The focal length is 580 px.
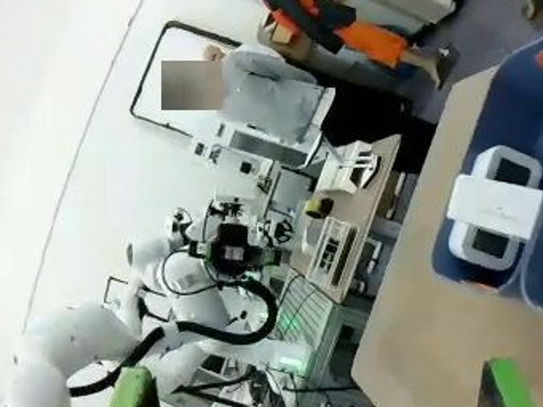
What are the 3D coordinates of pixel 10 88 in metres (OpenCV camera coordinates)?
(-2.136, -0.922, 4.343)

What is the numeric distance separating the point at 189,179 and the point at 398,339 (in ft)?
12.85

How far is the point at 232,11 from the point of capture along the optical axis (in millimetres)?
4666

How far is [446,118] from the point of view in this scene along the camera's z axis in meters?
1.02

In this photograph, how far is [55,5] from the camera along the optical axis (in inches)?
172.38

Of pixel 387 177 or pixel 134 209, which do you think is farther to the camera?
pixel 134 209

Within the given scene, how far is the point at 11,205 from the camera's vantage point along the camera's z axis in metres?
4.40

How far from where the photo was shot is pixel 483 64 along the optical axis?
3.03m

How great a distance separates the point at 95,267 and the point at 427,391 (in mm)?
4160

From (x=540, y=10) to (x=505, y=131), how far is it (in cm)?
223.2

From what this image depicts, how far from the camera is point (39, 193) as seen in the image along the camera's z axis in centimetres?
444.5

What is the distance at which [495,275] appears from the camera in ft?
2.05

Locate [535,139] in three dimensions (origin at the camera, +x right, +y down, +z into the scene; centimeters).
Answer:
(31.8, -8.0, 65.1)

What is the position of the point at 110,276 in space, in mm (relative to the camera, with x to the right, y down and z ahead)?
(-1311, 581, 4578)

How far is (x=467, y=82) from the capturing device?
985 mm

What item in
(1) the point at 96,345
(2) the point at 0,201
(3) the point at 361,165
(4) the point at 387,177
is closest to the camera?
(1) the point at 96,345

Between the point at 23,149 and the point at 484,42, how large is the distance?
137.87 inches

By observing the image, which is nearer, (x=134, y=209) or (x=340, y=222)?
(x=340, y=222)

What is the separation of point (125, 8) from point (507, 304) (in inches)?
176.60

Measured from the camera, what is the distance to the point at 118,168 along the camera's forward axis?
15.084ft

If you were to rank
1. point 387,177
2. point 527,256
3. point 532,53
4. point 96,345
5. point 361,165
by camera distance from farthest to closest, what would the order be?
point 361,165 → point 387,177 → point 96,345 → point 532,53 → point 527,256

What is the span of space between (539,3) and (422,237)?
2059 millimetres

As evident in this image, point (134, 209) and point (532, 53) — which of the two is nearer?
point (532, 53)
